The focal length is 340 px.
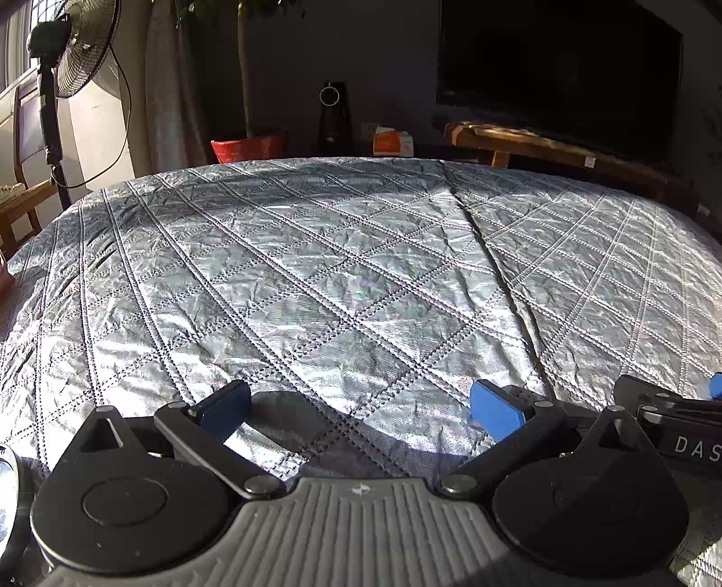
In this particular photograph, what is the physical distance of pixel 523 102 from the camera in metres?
0.838

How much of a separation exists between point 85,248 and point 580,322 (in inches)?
18.94

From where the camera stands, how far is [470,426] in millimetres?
137

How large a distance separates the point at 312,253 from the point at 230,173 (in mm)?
277

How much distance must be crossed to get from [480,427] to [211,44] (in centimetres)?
126.4

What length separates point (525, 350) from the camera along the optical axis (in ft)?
0.565

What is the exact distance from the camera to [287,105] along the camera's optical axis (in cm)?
95.4

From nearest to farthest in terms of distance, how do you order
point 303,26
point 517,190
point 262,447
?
point 262,447 < point 517,190 < point 303,26

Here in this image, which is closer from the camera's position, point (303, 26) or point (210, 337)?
point (210, 337)

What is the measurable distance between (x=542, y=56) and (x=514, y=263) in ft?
3.310

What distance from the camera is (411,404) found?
0.486 ft

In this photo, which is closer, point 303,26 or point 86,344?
point 86,344

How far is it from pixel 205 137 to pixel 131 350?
1.041 meters

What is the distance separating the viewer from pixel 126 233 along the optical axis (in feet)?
1.004

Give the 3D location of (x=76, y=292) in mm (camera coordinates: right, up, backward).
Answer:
(-250, 12, -219)

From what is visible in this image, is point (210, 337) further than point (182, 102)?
No

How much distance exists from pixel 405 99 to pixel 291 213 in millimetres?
877

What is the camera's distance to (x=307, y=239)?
0.895ft

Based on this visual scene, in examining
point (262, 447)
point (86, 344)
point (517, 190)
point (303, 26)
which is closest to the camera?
point (262, 447)

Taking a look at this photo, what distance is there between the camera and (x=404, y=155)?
3.198 feet

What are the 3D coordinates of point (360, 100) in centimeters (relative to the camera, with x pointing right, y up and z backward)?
(0.5, 66.8, -95.0)

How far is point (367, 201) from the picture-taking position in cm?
33.7

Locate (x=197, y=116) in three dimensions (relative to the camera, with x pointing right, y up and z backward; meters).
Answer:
(-0.532, 0.624, -0.886)
